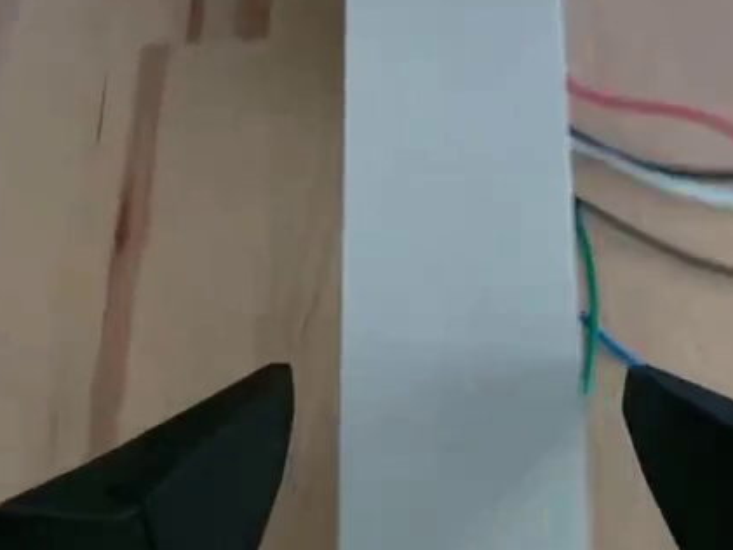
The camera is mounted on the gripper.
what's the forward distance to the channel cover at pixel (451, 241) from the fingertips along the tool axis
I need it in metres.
0.018 m
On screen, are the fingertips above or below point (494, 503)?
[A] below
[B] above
B
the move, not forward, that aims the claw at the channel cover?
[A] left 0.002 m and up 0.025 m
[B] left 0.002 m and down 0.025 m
A
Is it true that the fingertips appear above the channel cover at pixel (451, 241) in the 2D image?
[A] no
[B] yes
A
